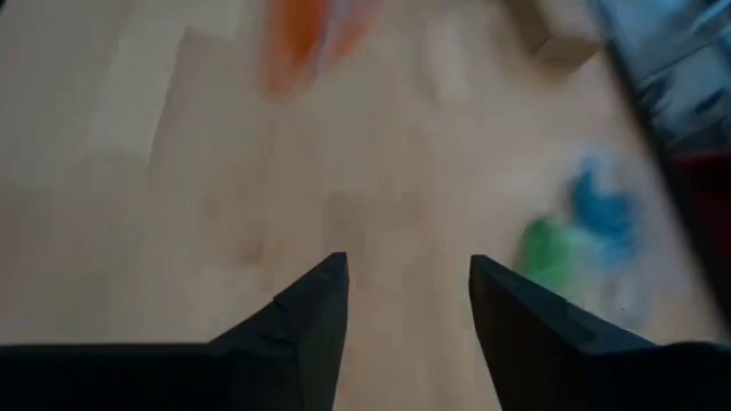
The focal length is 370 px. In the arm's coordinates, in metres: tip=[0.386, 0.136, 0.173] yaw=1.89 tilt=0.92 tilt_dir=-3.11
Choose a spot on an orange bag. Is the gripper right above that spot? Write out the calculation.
Orange bag: pixel (315, 27)
Where the gripper would land: (299, 350)
Error right in the image ≈ -0.015 m (measured parallel to the ground, though from here the point appears right of the landing spot)
Error up in the image ≈ 0.314 m
Image right, in the arm's axes = (cos(yaw), sin(yaw)) = (cos(1.89), sin(1.89)) = (-0.314, 0.949)
Image up, in the arm's axes = (-sin(yaw), cos(yaw)) = (-0.949, -0.314)
Move = error right × image right + error up × image up = -0.015 × (-0.314, 0.949) + 0.314 × (-0.949, -0.314) = (-0.293, -0.113) m
Goal = tip + move = (0.386, 0.136) + (-0.293, -0.113) = (0.093, 0.023) m
Length of the move = √((-0.293)² + (-0.113)²) = 0.314 m
Lined up (within 0.02 m)? 0.314 ≥ 0.02, so no
